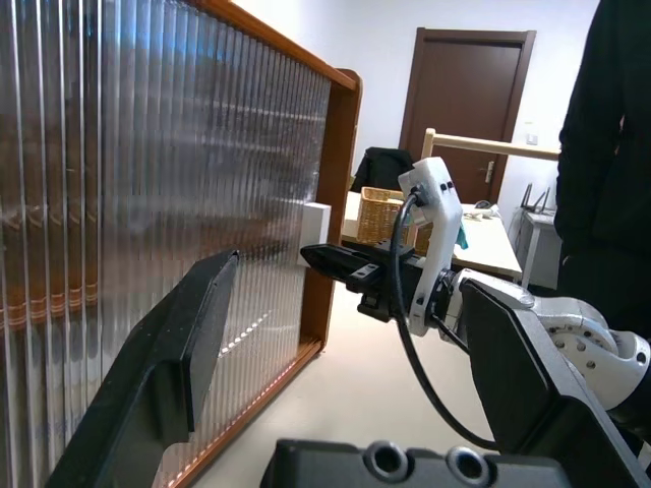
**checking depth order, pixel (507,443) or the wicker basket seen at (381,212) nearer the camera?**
Pixel (507,443)

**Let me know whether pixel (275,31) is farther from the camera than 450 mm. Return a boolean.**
False

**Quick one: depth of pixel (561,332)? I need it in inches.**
10 in

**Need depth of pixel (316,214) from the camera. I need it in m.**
0.37 m

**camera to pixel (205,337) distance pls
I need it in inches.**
3 in

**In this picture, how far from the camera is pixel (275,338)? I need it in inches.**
15 in

